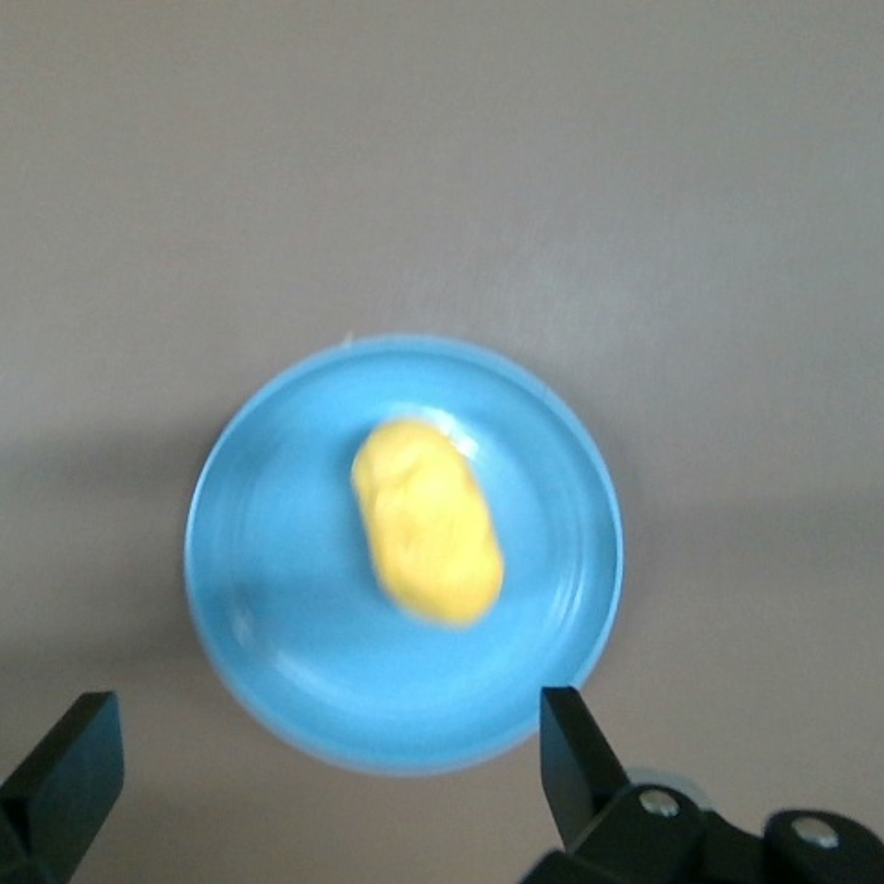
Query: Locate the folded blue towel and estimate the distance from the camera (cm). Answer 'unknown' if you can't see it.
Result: unknown
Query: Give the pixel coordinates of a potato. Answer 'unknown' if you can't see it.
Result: (x=426, y=523)
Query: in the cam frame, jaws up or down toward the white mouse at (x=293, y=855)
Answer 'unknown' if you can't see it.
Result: unknown
